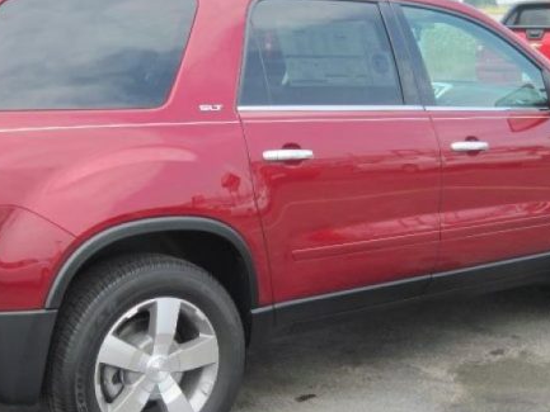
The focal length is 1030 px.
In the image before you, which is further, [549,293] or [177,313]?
[549,293]

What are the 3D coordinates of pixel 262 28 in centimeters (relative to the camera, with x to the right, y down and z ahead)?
(-5, -70, 409)

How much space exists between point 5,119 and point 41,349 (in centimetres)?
77

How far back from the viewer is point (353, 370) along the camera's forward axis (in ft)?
15.9

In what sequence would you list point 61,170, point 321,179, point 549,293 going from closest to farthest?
point 61,170 → point 321,179 → point 549,293

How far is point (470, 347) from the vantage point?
17.1 ft

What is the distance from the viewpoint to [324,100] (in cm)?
421

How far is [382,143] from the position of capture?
431 cm

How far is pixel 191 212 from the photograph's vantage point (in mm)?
3687

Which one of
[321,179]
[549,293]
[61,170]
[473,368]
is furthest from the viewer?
[549,293]

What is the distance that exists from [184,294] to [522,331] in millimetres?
2432

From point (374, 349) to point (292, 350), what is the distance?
1.33 ft

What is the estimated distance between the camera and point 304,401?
4463 mm

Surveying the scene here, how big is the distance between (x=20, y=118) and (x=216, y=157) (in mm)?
737

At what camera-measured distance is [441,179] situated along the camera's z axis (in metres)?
4.53

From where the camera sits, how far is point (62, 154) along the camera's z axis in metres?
3.42

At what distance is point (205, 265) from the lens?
4.06 metres

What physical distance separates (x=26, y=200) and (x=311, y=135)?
124 cm

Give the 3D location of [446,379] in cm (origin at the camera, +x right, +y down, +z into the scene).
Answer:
(78, 79, 474)

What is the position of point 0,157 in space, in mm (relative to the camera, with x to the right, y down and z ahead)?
(-884, -156, 3305)

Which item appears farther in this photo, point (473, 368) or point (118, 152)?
point (473, 368)

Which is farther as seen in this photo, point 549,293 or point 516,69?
point 549,293

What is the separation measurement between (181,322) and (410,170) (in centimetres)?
124
